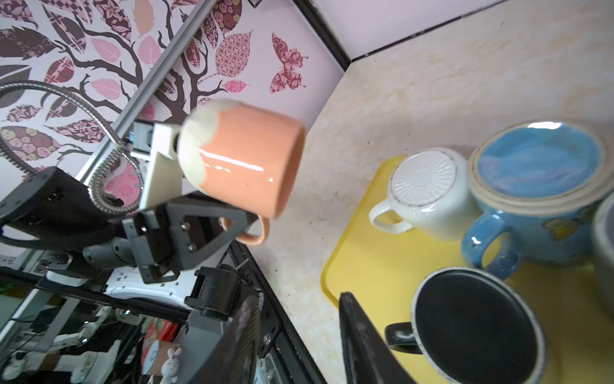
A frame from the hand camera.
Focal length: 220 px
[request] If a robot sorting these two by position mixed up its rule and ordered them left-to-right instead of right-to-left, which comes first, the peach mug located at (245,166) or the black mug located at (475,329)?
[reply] The peach mug
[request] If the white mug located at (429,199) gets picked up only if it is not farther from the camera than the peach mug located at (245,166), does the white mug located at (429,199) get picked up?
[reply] No
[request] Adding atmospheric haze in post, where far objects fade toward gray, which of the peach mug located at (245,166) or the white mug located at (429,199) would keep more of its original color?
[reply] The peach mug
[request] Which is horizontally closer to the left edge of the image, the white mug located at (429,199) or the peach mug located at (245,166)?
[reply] The peach mug
